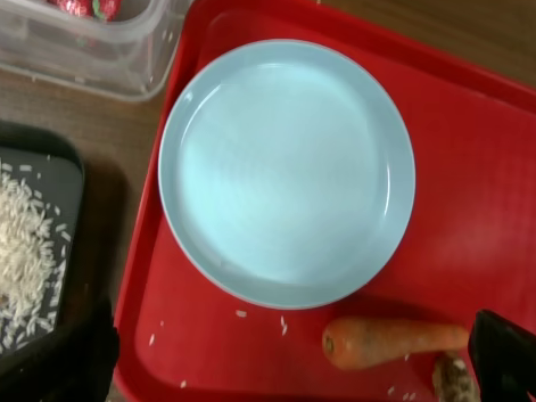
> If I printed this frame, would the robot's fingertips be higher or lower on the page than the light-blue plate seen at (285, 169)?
lower
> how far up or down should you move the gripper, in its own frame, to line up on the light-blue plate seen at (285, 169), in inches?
down by 1.1
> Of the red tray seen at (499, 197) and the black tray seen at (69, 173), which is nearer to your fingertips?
black tray
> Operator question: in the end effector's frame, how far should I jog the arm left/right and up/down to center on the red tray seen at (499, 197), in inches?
right by 7.3 / down by 2.9
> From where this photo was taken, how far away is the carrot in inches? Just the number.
10.2
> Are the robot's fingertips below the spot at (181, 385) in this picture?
no
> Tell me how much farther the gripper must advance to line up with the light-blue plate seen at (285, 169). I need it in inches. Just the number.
7.2
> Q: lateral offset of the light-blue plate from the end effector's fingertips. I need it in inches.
left by 0.2
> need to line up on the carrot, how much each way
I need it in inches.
right by 2.8 / down by 5.2
